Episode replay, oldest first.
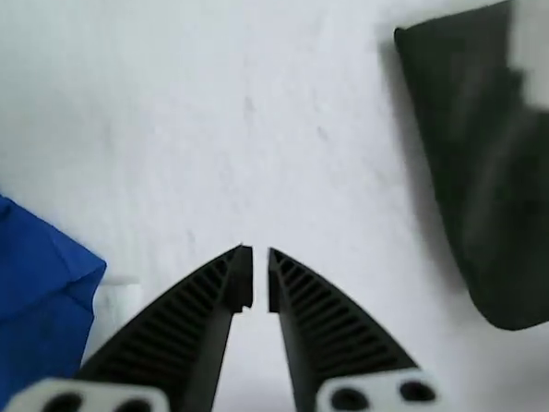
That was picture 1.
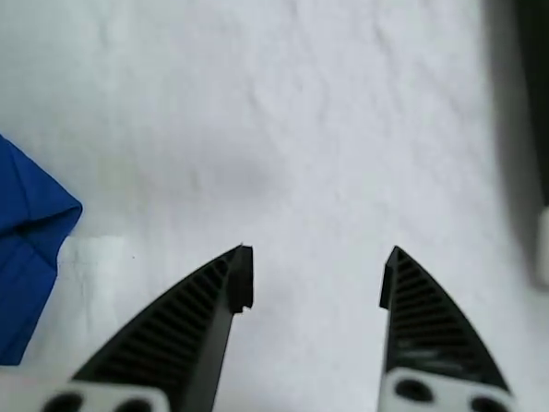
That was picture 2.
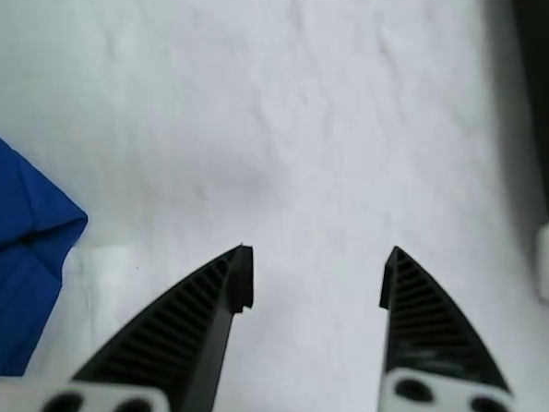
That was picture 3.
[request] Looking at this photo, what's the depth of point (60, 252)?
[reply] about 18.2 centimeters
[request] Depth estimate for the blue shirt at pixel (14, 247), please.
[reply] about 17.2 centimeters
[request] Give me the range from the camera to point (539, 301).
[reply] about 17.6 centimeters
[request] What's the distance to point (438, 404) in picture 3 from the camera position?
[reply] about 7.2 centimeters
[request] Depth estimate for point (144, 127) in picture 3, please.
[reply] about 17.9 centimeters
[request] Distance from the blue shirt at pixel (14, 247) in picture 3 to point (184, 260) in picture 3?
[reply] about 6.9 centimeters
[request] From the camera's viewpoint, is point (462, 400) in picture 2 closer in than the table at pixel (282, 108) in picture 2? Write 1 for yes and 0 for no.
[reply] 1
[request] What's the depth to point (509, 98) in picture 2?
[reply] about 16.4 centimeters
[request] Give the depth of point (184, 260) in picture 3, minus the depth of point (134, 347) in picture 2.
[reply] 9.8 centimeters
